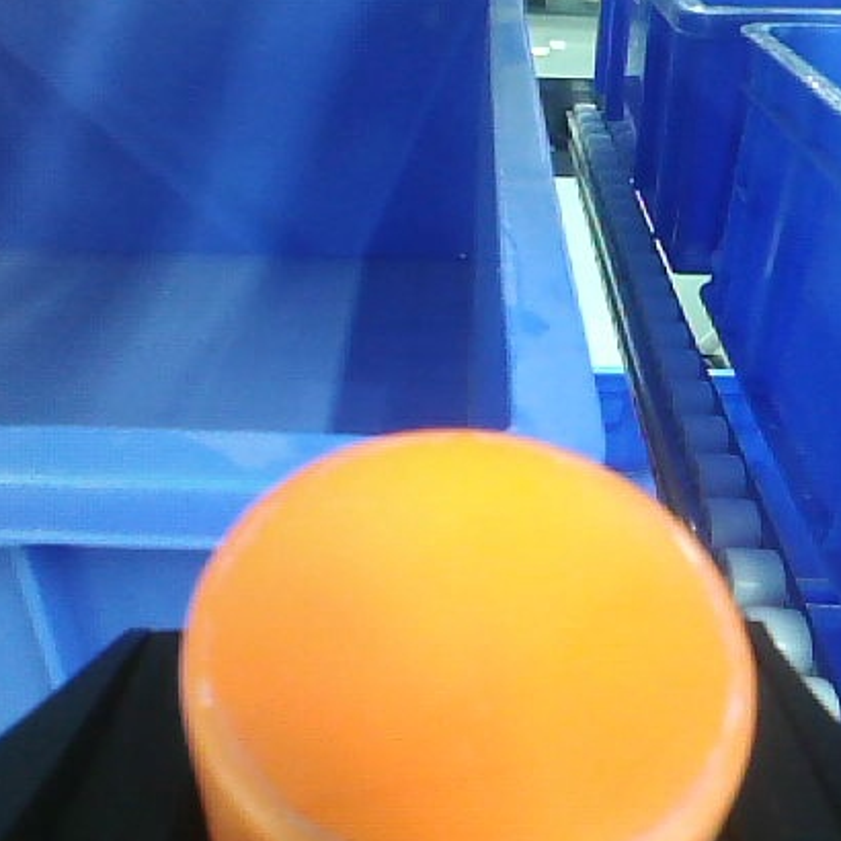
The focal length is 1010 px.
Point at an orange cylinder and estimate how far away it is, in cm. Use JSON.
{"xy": [468, 651], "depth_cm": 7.6}
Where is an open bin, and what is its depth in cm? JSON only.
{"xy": [165, 265], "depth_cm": 60.2}
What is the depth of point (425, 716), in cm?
7.2
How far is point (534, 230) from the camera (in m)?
0.247
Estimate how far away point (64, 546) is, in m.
0.185
